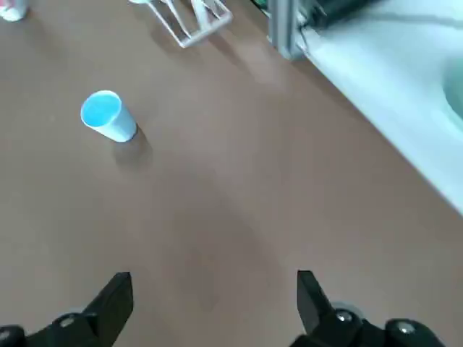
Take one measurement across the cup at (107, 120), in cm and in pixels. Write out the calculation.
Actual size ~ 7.4 cm
Edges: (101, 133), (119, 98)
Size in pixels = sqrt((119 - 101)**2 + (133 - 98)**2) = 39 px
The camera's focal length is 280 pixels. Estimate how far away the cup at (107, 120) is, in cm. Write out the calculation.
Depth = focal length * actual size / size in pixels = 280 * 7.4 / 39 = 53.1 cm
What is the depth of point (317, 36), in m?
0.574
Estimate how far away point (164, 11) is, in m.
0.661
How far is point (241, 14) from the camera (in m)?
0.625
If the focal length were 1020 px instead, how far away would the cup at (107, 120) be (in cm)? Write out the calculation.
Depth = focal length * actual size / size in pixels = 1020 * 7.4 / 39 = 193.5 cm
